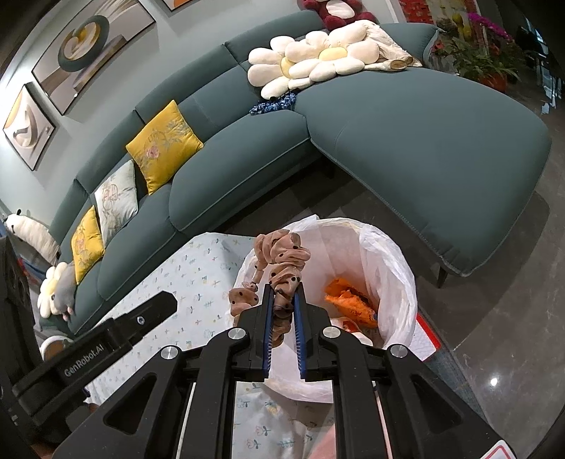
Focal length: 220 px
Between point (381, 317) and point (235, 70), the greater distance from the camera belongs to point (235, 70).
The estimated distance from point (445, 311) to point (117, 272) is 1404mm.
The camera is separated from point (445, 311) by 518mm.
